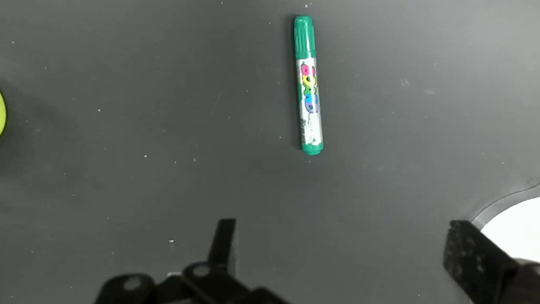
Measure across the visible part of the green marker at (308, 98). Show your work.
Actual span ≈ 11.9 cm
Edges: (301, 15), (313, 155)
Span in the image = √((313 − 301)² + (155 − 15)²) = 141 px
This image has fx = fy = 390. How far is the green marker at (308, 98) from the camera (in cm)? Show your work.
Distance from the camera = focal length × actual span / span in the image = 390 × 11.9 / 141 = 32.9 cm
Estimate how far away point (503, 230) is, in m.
0.417
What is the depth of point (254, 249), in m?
0.422
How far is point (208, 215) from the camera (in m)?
0.401
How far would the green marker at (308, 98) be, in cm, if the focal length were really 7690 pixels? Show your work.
Distance from the camera = focal length × actual span / span in the image = 7690 × 11.9 / 141 = 649.0 cm
